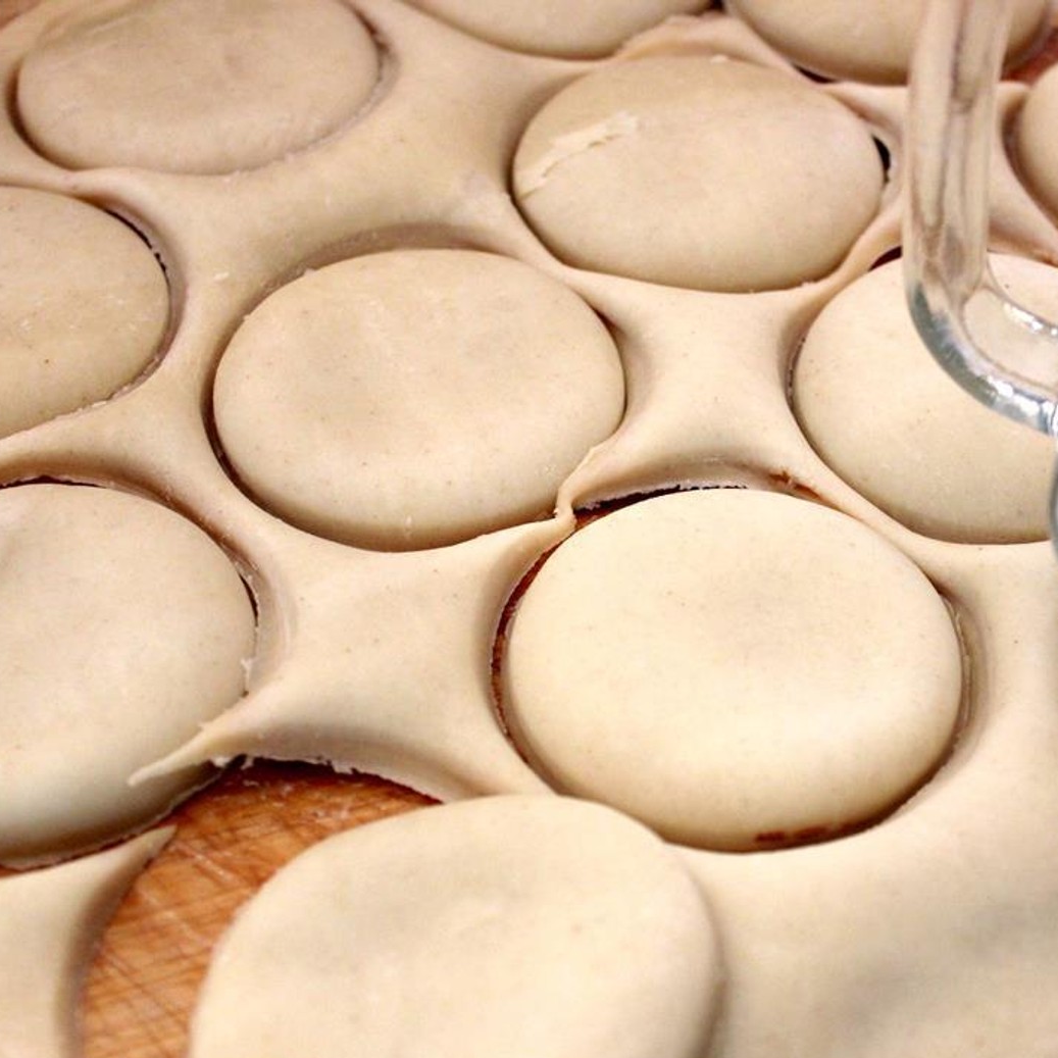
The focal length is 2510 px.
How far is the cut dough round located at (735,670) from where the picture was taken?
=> Roughly 40.5 centimetres
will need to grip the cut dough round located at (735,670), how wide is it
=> Roughly 7.4 centimetres
